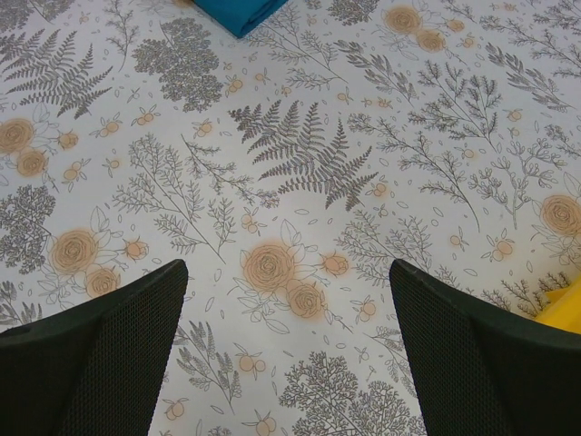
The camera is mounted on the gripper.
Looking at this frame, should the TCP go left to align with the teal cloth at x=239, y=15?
yes
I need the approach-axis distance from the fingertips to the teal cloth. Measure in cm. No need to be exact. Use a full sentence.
The approach-axis offset between the TCP and the teal cloth is 33 cm.
